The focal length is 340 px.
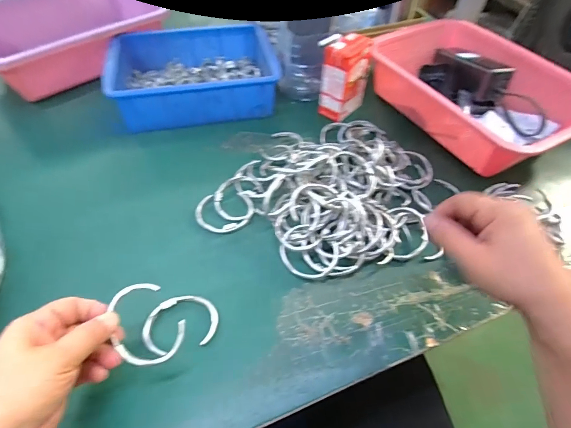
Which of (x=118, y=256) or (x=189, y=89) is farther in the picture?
(x=189, y=89)

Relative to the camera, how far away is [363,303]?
348 mm

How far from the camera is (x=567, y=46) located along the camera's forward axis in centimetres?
61.5

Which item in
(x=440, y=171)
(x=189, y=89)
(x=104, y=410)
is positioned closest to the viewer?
(x=104, y=410)

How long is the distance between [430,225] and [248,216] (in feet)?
0.672

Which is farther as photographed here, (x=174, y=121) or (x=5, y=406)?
(x=174, y=121)

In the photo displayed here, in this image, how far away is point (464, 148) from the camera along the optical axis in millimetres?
459

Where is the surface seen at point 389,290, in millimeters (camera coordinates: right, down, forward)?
(111, 82, 357)

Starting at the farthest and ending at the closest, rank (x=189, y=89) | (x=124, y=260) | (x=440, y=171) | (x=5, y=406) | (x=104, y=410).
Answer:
(x=440, y=171)
(x=189, y=89)
(x=124, y=260)
(x=104, y=410)
(x=5, y=406)

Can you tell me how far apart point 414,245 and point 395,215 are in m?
0.041

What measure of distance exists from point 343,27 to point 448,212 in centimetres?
52.4

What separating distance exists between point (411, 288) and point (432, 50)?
0.443 meters

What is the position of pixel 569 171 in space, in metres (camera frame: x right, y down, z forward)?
(0.405, -0.061, 0.479)

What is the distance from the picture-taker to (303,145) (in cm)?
47.8

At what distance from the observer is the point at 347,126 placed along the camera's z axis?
50.5 cm

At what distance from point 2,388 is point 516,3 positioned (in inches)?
77.47

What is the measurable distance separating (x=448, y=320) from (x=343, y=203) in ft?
0.529

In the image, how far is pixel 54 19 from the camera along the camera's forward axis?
24.11 inches

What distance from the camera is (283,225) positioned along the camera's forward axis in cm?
40.0

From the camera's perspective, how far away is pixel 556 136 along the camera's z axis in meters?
0.393

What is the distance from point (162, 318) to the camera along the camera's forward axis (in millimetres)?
330

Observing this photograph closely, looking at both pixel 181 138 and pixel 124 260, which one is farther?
pixel 181 138

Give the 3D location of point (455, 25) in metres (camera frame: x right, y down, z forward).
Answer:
(0.276, -0.307, 0.545)
